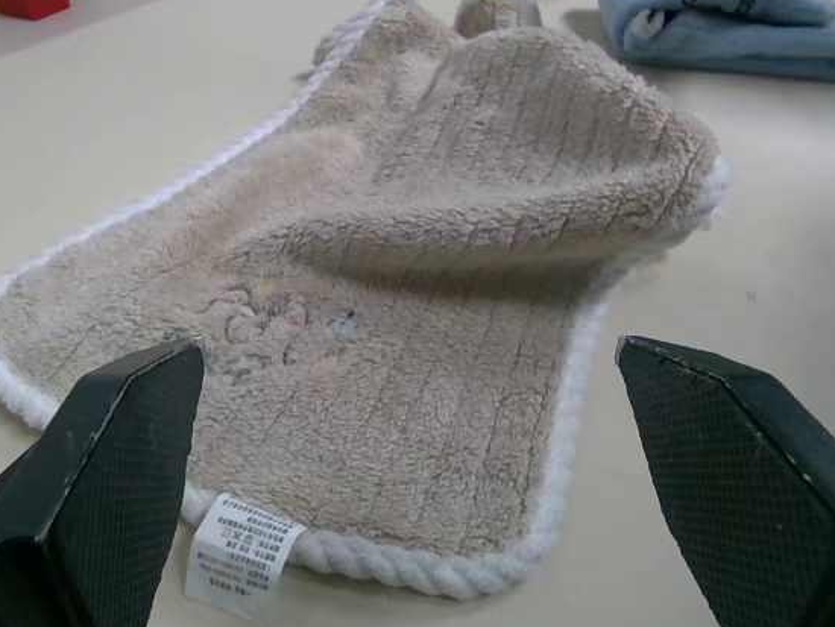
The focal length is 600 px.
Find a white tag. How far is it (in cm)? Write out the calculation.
Position in the image: (240, 547)
Edge pixels: (194, 539), (278, 575)
Apparent size = sqrt((278 - 194)^2 + (575 - 539)^2) = 91 px
Actual size ≈ 2.2 cm
Depth = focal length * actual size / apparent size = 600 * 2.2 / 91 = 14.5 cm
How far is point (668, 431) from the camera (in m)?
0.087
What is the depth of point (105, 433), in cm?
6.6
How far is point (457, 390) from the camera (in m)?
0.183
